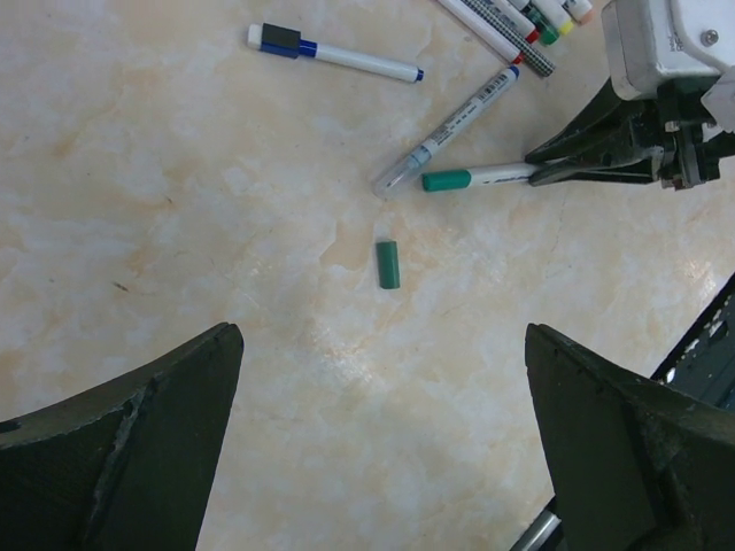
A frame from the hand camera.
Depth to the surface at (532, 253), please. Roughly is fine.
around 36 centimeters

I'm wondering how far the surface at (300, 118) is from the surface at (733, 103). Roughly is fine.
around 22 centimeters

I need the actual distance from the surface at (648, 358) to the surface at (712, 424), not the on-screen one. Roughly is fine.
around 36 centimeters

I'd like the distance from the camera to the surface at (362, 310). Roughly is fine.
around 32 centimeters

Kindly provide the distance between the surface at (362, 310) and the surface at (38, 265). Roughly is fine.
around 18 centimeters

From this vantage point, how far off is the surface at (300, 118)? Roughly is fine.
around 31 centimeters

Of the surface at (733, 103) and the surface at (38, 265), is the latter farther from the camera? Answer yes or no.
yes

